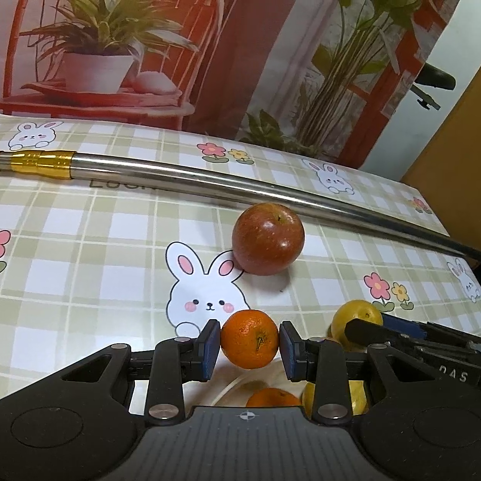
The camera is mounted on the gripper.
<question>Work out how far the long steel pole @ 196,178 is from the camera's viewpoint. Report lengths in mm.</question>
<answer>275 millimeters</answer>
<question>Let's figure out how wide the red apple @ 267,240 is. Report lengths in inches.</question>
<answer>2.4 inches</answer>
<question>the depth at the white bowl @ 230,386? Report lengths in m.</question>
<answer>0.158 meters</answer>
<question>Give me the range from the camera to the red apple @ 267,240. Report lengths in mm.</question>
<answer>221 millimeters</answer>
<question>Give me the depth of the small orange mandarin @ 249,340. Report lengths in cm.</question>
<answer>13.1 centimeters</answer>
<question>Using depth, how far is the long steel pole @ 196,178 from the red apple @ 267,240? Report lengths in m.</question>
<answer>0.108 meters</answer>
